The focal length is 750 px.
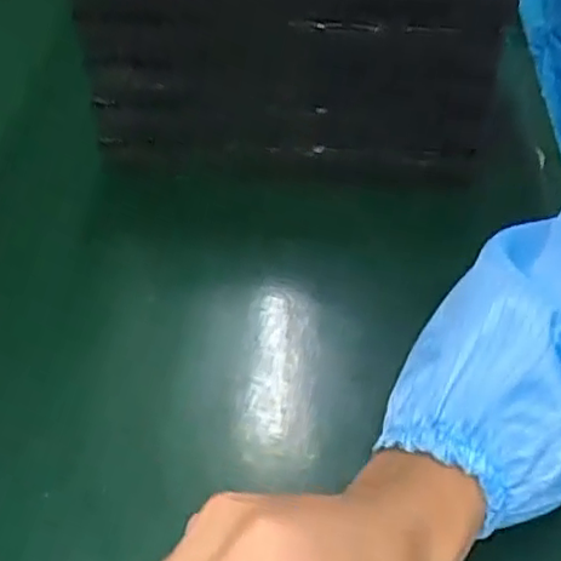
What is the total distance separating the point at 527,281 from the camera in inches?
12.76

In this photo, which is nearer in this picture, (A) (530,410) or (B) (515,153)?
(A) (530,410)

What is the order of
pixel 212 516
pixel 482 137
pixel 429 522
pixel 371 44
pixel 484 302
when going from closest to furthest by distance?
1. pixel 212 516
2. pixel 429 522
3. pixel 484 302
4. pixel 371 44
5. pixel 482 137

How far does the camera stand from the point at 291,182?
19.25 inches

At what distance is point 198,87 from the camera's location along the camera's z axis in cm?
45.2

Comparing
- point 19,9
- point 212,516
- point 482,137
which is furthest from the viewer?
point 19,9

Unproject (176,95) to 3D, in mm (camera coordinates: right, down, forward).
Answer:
(-64, -113, 457)

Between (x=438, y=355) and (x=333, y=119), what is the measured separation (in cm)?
18.5

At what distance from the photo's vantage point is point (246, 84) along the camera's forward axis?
447 mm

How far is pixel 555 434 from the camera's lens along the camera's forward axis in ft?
0.949

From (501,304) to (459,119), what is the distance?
17.3 cm

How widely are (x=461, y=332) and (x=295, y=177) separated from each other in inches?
7.57

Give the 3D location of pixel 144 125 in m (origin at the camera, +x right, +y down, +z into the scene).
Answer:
(-0.086, -0.098, 0.472)

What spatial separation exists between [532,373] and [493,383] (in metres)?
0.015

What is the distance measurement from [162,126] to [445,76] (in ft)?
0.572

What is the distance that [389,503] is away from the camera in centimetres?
28.0

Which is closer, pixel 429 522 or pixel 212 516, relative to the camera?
pixel 212 516

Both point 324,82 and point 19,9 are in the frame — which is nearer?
point 324,82

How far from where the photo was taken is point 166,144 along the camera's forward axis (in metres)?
0.479

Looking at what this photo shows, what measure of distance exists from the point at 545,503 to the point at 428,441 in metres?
0.053

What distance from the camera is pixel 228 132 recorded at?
47.2 centimetres

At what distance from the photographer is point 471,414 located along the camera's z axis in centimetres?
29.8

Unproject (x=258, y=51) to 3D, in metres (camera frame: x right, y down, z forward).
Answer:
(-0.012, -0.131, 0.428)
